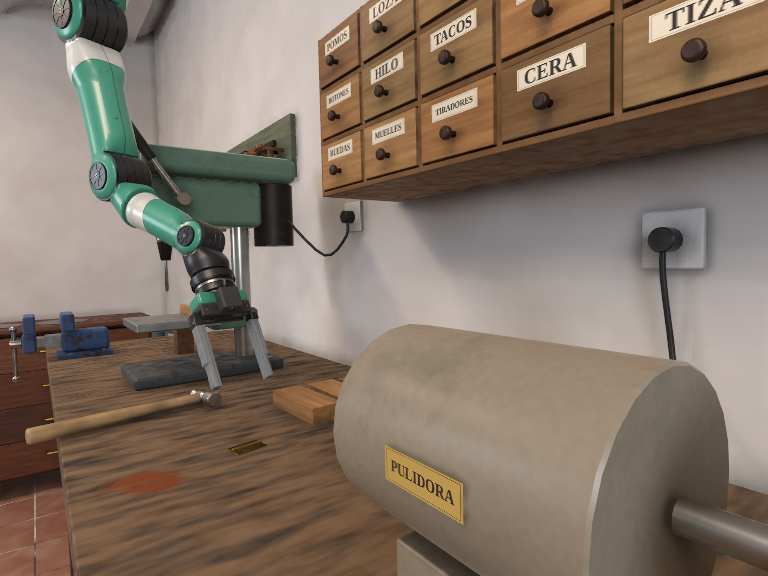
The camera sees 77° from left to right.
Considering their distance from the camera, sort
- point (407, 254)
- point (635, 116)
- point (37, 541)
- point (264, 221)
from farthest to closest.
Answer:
point (37, 541)
point (264, 221)
point (407, 254)
point (635, 116)

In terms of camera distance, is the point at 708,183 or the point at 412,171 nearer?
the point at 708,183

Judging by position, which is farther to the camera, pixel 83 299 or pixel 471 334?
pixel 83 299

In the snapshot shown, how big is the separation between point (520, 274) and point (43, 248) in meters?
3.000

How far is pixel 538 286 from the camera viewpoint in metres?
0.839

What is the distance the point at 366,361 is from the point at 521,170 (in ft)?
1.851

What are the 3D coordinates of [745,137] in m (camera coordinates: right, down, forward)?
(0.439, -0.183, 0.586)

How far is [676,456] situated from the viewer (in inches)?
8.25

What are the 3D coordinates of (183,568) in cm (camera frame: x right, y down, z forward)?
(-18.6, 26.1, 44.9)

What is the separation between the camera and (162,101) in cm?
304.5

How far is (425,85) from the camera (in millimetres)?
742

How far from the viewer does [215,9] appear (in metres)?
2.136

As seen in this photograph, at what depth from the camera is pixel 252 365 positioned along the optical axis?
4.059ft

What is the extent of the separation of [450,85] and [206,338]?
0.533m

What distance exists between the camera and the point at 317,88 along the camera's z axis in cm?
143.2

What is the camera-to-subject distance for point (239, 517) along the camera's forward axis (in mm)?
537

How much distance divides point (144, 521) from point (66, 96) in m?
3.187

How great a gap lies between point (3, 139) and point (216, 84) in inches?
58.68

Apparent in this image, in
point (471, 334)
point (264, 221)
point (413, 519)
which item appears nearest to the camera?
point (413, 519)

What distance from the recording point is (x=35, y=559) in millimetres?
1935

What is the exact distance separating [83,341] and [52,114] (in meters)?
2.035

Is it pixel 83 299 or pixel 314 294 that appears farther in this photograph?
pixel 83 299

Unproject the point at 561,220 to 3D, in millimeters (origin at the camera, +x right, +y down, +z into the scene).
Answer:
(292, -111, 795)
